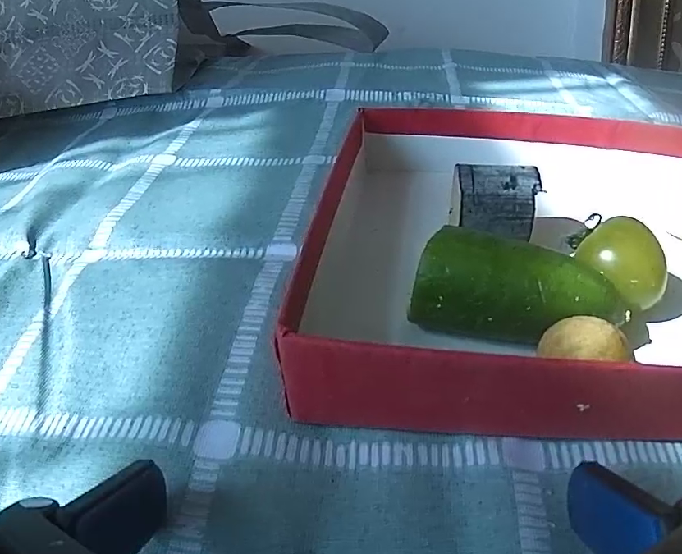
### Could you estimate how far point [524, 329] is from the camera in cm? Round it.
Approx. 18 cm

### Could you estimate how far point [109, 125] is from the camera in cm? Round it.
Approx. 42 cm

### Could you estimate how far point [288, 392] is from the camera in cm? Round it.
Approx. 17 cm

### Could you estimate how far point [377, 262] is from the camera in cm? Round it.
Approx. 24 cm

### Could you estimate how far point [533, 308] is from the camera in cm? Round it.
Approx. 18 cm

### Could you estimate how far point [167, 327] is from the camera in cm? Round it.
Approx. 22 cm

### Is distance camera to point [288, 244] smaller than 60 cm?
Yes

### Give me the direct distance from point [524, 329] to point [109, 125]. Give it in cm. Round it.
Approx. 35 cm

